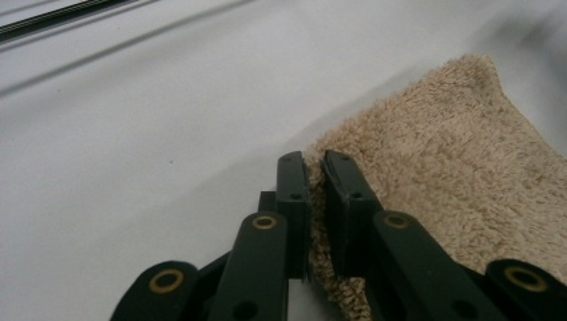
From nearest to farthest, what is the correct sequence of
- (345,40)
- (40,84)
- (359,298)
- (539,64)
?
(359,298)
(40,84)
(345,40)
(539,64)

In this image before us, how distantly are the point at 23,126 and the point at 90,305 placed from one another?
2.69 inches

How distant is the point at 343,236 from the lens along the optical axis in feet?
0.233

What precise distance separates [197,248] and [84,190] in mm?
43

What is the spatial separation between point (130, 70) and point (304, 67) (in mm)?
78

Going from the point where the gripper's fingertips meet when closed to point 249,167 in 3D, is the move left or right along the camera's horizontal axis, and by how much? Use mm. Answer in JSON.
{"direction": "left", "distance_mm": 24}

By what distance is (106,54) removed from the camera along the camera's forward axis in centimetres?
12.3

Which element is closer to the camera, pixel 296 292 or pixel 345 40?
pixel 296 292

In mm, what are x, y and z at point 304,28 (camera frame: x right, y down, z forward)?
(11, -70, 153)

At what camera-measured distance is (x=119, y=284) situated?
89 millimetres

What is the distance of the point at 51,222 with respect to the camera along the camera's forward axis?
9.2cm

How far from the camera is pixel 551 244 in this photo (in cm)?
9.8

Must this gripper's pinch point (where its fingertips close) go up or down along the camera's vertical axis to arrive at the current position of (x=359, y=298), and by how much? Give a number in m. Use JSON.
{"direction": "down", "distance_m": 0.032}

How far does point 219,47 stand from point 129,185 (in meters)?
0.075

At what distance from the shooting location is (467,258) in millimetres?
91

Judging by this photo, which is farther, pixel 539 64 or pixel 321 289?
pixel 539 64

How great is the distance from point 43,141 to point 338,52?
13.4cm

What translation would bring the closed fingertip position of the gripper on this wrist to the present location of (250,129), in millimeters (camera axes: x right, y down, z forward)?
(-24, -20, 8)

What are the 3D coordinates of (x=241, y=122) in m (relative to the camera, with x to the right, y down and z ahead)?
(-0.017, -0.016, 0.121)

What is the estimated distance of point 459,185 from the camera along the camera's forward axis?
0.333 feet

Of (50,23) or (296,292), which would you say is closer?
(296,292)

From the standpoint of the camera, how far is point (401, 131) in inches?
4.23

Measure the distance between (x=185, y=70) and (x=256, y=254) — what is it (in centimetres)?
9.9

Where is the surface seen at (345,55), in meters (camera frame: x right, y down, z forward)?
(0.033, -0.055, 0.151)

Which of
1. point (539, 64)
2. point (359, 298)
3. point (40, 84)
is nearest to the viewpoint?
point (359, 298)

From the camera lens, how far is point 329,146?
0.100 m

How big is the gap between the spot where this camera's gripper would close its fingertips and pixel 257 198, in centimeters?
2.2
